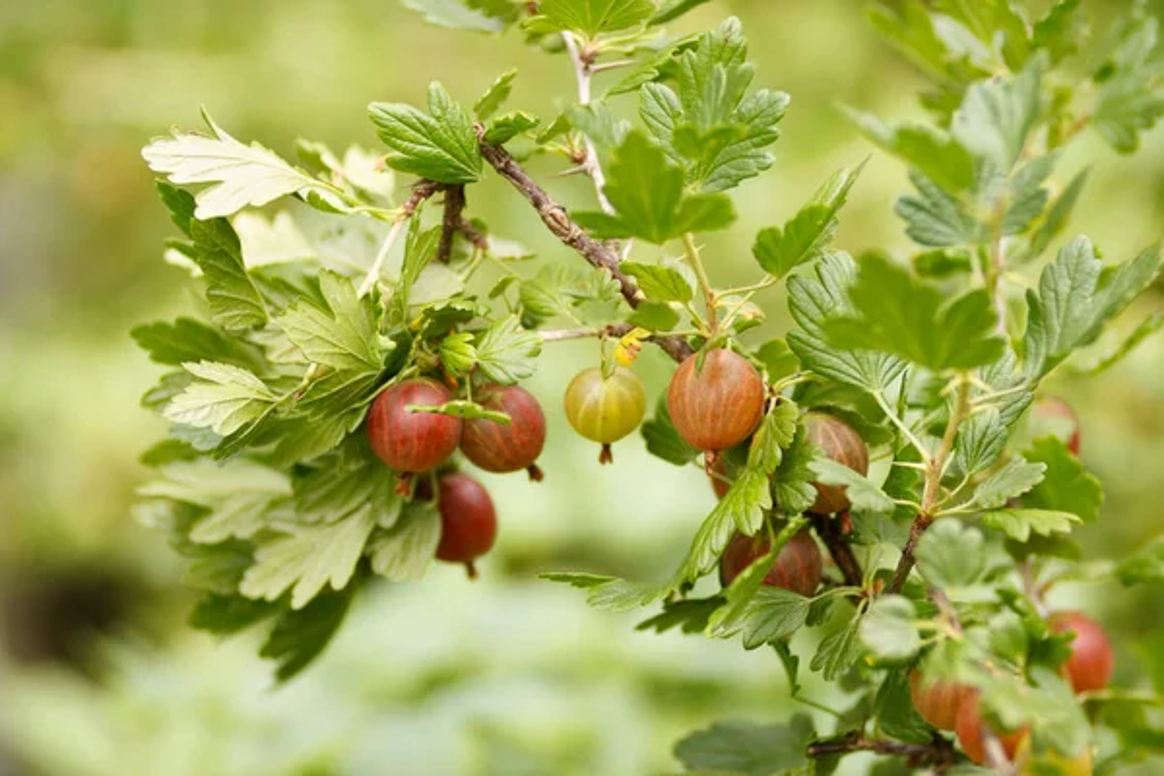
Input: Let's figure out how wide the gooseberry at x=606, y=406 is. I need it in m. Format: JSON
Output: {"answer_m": 0.015}
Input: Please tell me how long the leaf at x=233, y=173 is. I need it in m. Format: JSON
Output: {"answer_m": 0.037}
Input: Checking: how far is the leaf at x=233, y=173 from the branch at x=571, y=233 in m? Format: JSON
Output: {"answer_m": 0.060}
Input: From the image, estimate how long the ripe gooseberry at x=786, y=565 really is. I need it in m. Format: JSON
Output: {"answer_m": 0.018}
